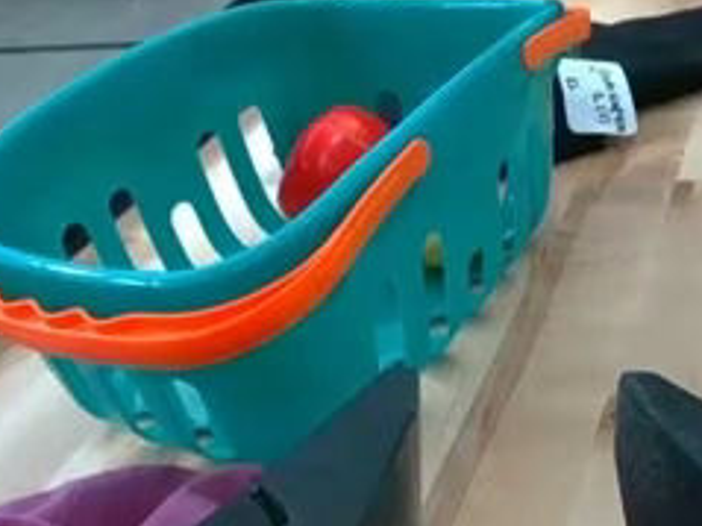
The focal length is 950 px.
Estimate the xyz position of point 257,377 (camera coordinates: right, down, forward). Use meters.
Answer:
(-0.025, 0.031, 0.260)

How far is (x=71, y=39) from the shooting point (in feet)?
13.055

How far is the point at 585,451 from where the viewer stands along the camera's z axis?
28.9 cm

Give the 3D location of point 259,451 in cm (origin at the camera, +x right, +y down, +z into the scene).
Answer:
(-2.6, 5.5, 28.6)

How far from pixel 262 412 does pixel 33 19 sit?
14.510ft

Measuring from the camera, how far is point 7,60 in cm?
393.6

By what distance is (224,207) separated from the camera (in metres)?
0.456

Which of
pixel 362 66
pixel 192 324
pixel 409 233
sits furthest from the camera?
pixel 362 66

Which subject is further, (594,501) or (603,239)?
(603,239)

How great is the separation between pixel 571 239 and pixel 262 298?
19.8 centimetres

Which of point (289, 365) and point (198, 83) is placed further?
point (198, 83)

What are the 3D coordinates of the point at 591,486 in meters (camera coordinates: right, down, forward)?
(0.071, 0.066, 0.276)

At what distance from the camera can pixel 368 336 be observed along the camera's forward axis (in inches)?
11.17

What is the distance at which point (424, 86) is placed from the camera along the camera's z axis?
43.1 centimetres

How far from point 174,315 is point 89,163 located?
0.154m

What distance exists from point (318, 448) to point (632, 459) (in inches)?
1.33

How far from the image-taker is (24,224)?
33.7cm

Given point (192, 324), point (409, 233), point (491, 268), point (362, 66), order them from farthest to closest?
point (362, 66) > point (491, 268) > point (409, 233) > point (192, 324)

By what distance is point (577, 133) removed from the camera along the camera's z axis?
1.491ft

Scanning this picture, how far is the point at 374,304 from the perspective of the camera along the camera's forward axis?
0.283 meters

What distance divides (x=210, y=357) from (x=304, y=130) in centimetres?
25.0

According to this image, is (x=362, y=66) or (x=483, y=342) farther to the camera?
(x=362, y=66)
